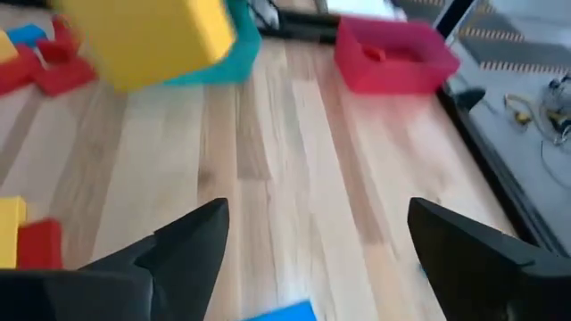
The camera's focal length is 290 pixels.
- How much should the claw move across and up or down to aim at the yellow block at pixel 9,53 in centimeters? Format: JSON Count right and up as positive.
- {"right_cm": -33, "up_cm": 6}
- What's the approach-axis offset to the yellow block at pixel 9,53 from the fingertips in centimeters? Format: JSON
- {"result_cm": 26}
